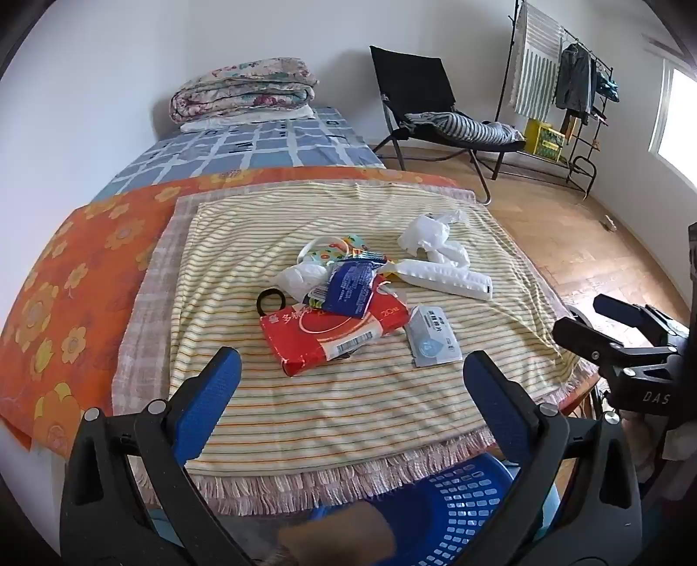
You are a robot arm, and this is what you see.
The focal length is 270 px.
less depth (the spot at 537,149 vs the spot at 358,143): the spot at 358,143
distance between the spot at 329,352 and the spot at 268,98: 1293 mm
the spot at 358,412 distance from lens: 225 mm
